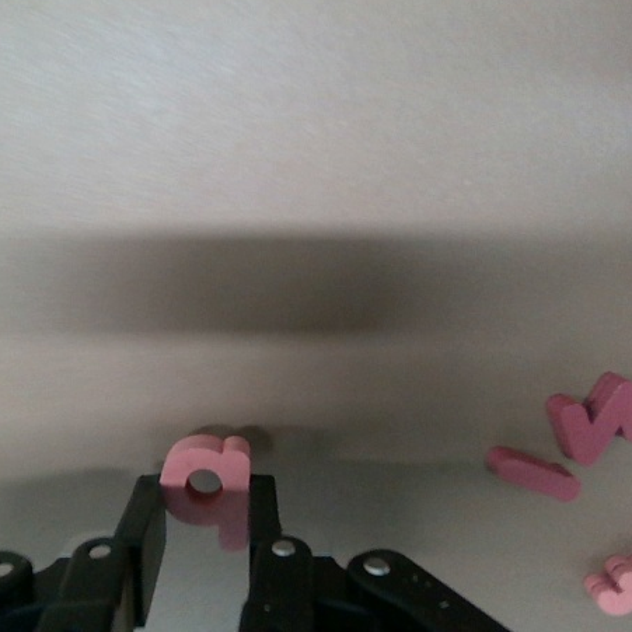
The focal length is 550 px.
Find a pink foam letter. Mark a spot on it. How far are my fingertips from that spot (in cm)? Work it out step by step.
Where the fingertips would meet: at (204, 507), depth ~ 16.4 cm
Pink foam letter: at (195, 453), depth ~ 14.5 cm
Ahead = object depth - fingertip depth = 14.5 - 16.4 = -1.9 cm
Right of the fingertips ~ -0.1 cm
Down from the fingertips ~ -2.2 cm
Distance = sqrt(ahead**2 + right**2 + down**2) = sqrt((-1.9)**2 + (-0.1)**2 + (-2.2)**2) = 2.9 cm
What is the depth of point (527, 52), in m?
0.144
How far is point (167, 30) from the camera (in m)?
0.139
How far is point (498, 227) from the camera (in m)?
0.155
